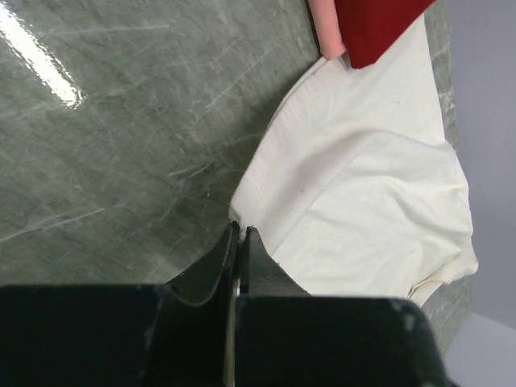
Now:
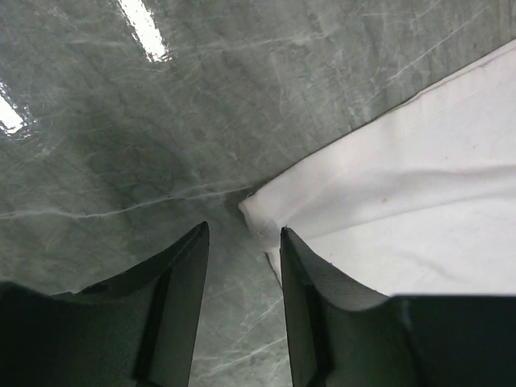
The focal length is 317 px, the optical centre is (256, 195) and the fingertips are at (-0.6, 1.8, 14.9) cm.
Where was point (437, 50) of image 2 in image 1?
[242, 80]
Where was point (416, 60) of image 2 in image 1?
[226, 90]
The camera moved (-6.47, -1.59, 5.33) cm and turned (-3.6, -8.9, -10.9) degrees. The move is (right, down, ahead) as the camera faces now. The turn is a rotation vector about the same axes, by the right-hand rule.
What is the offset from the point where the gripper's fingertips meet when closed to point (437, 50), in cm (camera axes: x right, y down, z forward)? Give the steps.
Same point in image 1: (242, 80)
Lens distortion: small
Without the rotation = (242, 80) rotated by (3.6, 8.9, 10.9) degrees = (316, 60)
Disparity in x = 316 - 437 = -121 px
Pixels from centre = 316 - 256 = 60 px
Depth = (focal length * move right - pixels from centre * move ahead) / disparity = (317 * (-6.47) - 60 * 5.33) / (-121) = (-2050.99 - 319.8) / (-121) = -2370.79 / (-121) = 19.6 cm
Right of the camera ~ 11.3 cm
Down from the camera ~ -9.1 cm
Offset = (right, down, depth) - fingertips = (11.3, -9.1, 19.6) - (-0.6, 1.8, 14.9) = (11.9, -10.9, 4.7) cm
Between the fingers? no
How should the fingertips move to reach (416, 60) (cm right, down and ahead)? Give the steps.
Same point in image 1: (226, 90)
Lens distortion: small
Without the rotation = (226, 90) rotated by (3.6, 8.9, 10.9) degrees = (298, 68)
Disparity in x = 298 - 416 = -118 px
Pixels from centre = 298 - 256 = 42 px
Depth = (focal length * move right - pixels from centre * move ahead) / disparity = (317 * (-6.47) - 42 * 5.33) / (-118) = (-2050.99 - 223.86) / (-118) = -2274.85 / (-118) = 19.3 cm
Right of the camera ~ 9.9 cm
Down from the camera ~ -8.3 cm
Offset = (right, down, depth) - fingertips = (9.9, -8.3, 19.3) - (-0.6, 1.8, 14.9) = (10.5, -10.1, 4.4) cm
Between the fingers? no
